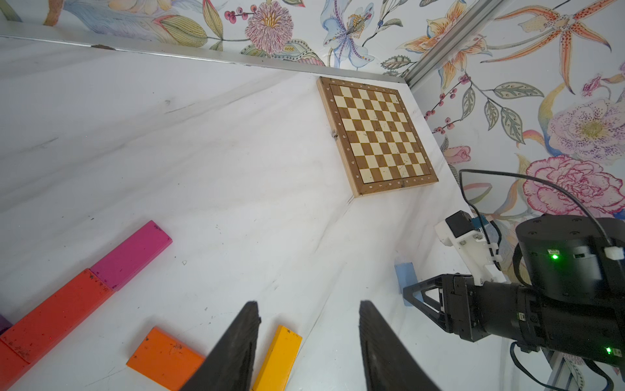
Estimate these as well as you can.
Q: What lateral offset do the fingertips have to make up to be aligned with the chessboard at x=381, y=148? Round it. Spell it out.
A: Fourteen centimetres to the right.
Q: What's the approach distance from the fingertips to the red block at x=83, y=302? Round it. Spell it out.
A: Six centimetres.
Q: how far the magenta block at x=140, y=249 from gripper fingers
Round it. Spell it out.
A: Twenty-one centimetres.
Q: Sideways move to line up with the red block at x=83, y=302, please. Round it. Spell it out.
A: Nineteen centimetres to the left.
Q: Would the hand remain short of the chessboard following a 30 centimetres forward move along its axis? Yes or no?
A: Yes.
